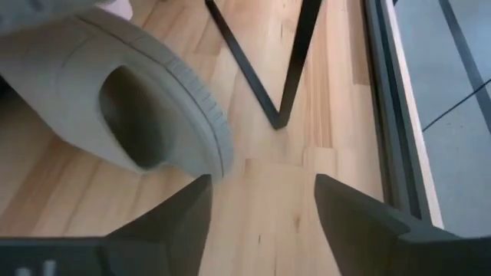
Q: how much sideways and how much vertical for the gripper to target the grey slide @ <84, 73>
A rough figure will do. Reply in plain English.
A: 9 cm to the left and 4 cm up, then it's aligned.
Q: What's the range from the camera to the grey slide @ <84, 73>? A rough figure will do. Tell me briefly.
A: Depth: 12 cm.
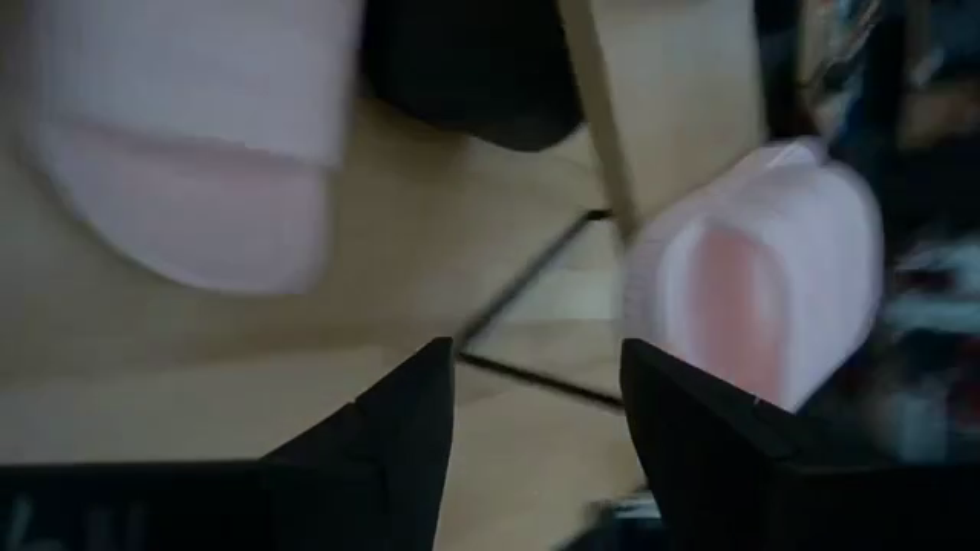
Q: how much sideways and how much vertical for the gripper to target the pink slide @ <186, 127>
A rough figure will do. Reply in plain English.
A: 12 cm to the left and 5 cm up, then it's aligned.
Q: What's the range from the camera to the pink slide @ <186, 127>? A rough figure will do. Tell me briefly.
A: Depth: 17 cm.
